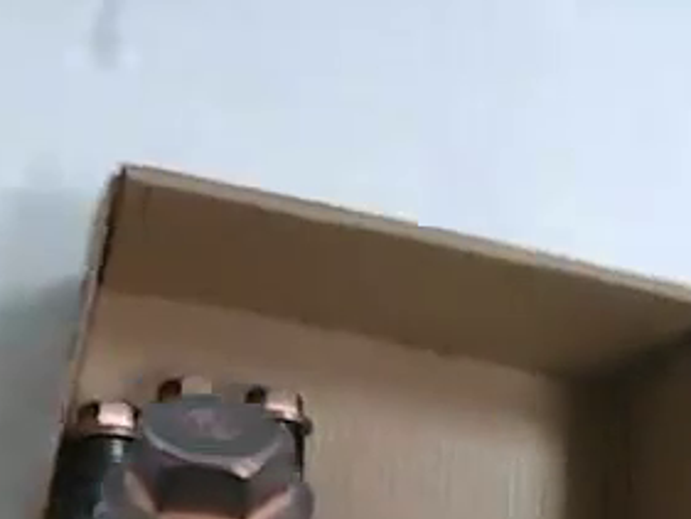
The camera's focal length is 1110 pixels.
**Work out which of the cardboard box at pixel (421, 301) and the sleeved bolt at pixel (207, 475) is closer to the camera. Reply in plain English.**
The sleeved bolt is closer to the camera.

**Say the depth of point (493, 60). Reply in plain English.**
Looks like 371 mm.

**I'd like to know which is nearer the camera: point (362, 151) or point (564, 313). Reply in plain English.**
Going with point (564, 313).

**I want to know how far the cardboard box at pixel (421, 301) is from the sleeved bolt at pixel (207, 475). Reply in plain English.**
Close to 178 mm.

**At what distance from the camera does point (584, 392) appear? Reply in plain English.**
I'd estimate 309 mm.

